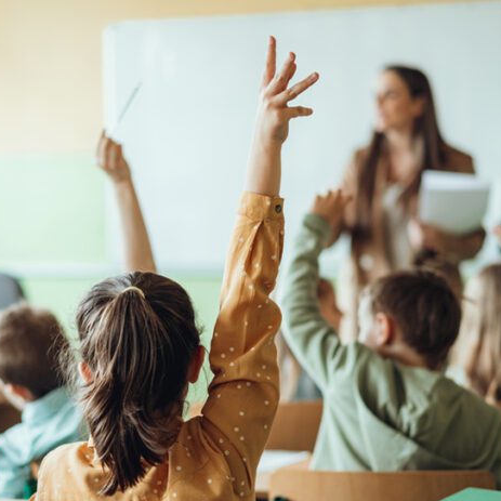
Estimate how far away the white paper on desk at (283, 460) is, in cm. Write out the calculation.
Edge pixels: (260, 457), (308, 457)
True size: about 11.4 cm
Size in pixels = 308 - 260 = 48 px
Focal length: about 1270 px
Distance from the camera = focal length * true size / size in pixels = 1270 * 11.4 / 48 = 301.6 cm
